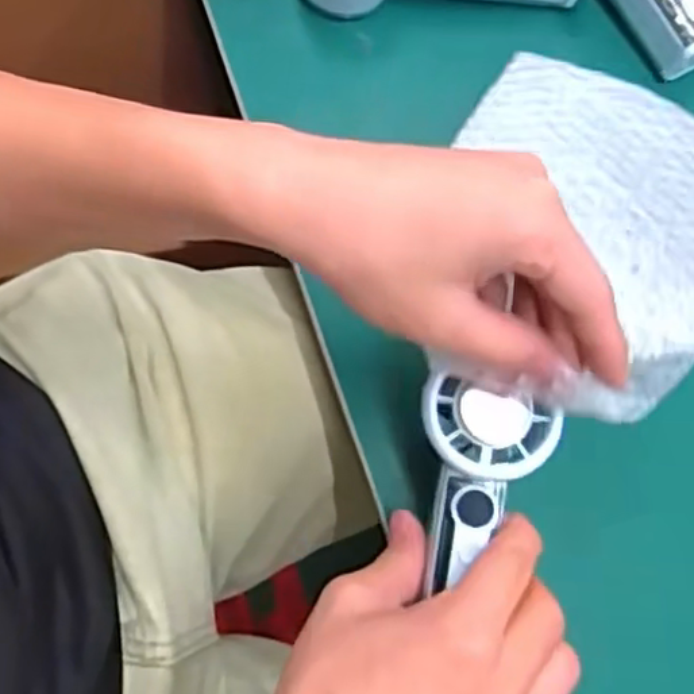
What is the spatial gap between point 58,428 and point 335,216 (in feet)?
0.708

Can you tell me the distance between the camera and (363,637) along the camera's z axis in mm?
324

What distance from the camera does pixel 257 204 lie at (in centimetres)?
28.7

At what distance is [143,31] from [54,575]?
0.363 m

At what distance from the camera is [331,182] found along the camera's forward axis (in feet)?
0.926

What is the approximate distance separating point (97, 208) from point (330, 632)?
182mm

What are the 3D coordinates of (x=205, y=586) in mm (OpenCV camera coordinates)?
(-77, 129, 476)

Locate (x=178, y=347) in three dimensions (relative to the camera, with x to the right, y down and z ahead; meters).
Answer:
(-0.095, 0.000, 0.476)

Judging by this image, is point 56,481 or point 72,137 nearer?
point 72,137

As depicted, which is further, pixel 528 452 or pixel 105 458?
pixel 105 458

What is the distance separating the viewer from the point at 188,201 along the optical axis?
297 millimetres

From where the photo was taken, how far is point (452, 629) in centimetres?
31.5

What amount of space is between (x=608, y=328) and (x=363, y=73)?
0.237 m

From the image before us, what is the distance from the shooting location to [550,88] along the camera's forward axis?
406mm

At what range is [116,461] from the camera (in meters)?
0.430

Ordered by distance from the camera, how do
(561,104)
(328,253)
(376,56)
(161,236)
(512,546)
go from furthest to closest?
(376,56)
(561,104)
(512,546)
(161,236)
(328,253)

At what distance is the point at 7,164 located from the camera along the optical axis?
0.309 meters

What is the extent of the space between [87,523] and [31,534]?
3.4cm

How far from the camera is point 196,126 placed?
0.306m

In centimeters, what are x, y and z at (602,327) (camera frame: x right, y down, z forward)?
(8.9, -0.8, 30.3)

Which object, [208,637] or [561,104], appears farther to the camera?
[208,637]

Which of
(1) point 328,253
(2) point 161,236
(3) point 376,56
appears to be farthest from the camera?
(3) point 376,56

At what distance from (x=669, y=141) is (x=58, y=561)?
1.115 ft
